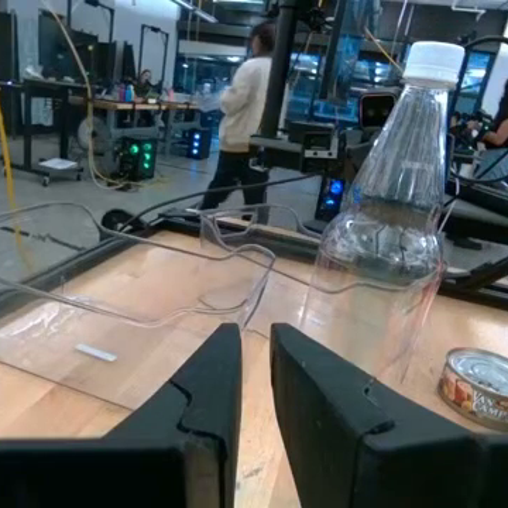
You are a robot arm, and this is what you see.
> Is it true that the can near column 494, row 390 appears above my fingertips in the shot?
No.
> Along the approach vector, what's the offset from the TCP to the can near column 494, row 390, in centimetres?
Something like 23.5 centimetres.
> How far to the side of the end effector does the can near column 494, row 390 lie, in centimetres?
Roughly 23.5 centimetres to the right for the can near column 494, row 390.
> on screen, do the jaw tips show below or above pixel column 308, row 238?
The jaw tips appear below pixel column 308, row 238 in the frame.
